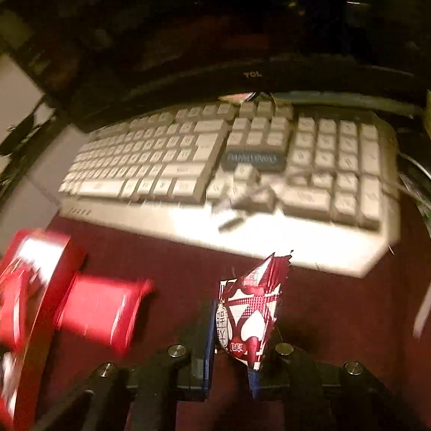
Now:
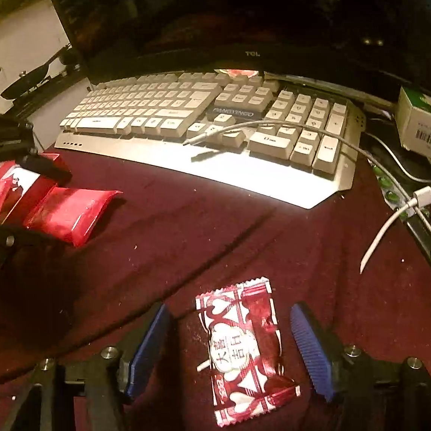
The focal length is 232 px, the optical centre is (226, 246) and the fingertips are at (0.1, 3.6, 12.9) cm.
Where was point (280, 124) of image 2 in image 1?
[312, 171]
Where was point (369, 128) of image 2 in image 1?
[401, 146]
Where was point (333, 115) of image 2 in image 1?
[365, 143]
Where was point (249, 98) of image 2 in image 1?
[265, 137]
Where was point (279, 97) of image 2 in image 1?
[299, 129]
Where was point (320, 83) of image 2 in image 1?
[336, 96]
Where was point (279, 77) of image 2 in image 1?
[291, 99]
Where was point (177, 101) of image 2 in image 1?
[183, 151]
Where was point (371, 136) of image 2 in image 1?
[406, 158]
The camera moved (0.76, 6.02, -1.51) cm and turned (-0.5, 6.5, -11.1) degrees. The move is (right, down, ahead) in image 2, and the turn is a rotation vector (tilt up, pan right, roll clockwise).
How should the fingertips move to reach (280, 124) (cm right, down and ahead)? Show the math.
Same point in image 1: (312, 171)
Lens distortion: too large to triangulate
Depth ≈ 17.9 cm
Right of the camera ≈ 4.7 cm
Down from the camera ≈ -10.6 cm
From the fingertips = (right, down, depth) - fingertips = (4.7, -10.6, 17.9) - (0.1, 3.6, 12.9) = (4.6, -14.2, 5.0) cm
Between the fingers? no
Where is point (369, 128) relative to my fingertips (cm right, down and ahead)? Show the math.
Same point in image 1: (401, 146)
Lens distortion: too large to triangulate
Depth ≈ 18.3 cm
Right of the camera ≈ 14.7 cm
Down from the camera ≈ -12.2 cm
From the fingertips = (right, down, depth) - fingertips = (14.7, -12.2, 18.3) - (0.1, 3.6, 12.9) = (14.6, -15.8, 5.4) cm
Between the fingers? no
